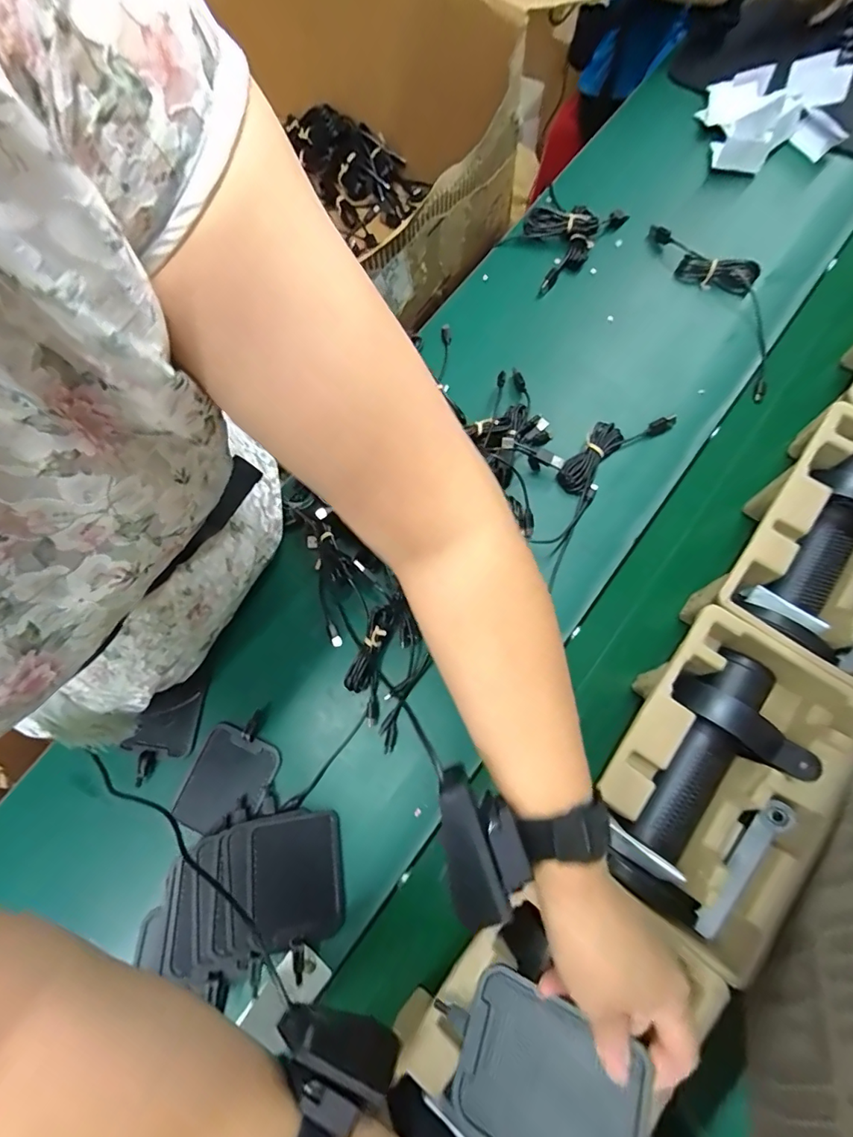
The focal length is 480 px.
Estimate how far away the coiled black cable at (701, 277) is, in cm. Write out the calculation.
Edges: (650, 227), (763, 398)
Real span ≈ 24.3 cm
Span in the image = sqrt((763 - 650)^2 + (398 - 227)^2) = 205 px
Distance = focal length * real span / span in the image = 480 * 24.3 / 205 = 56.9 cm
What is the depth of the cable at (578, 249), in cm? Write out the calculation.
Edges: (620, 212), (538, 295)
Real span ≈ 14.5 cm
Span in the image = sqrt((620 - 538)^2 + (295 - 212)^2) = 117 px
Distance = focal length * real span / span in the image = 480 * 14.5 / 117 = 59.5 cm
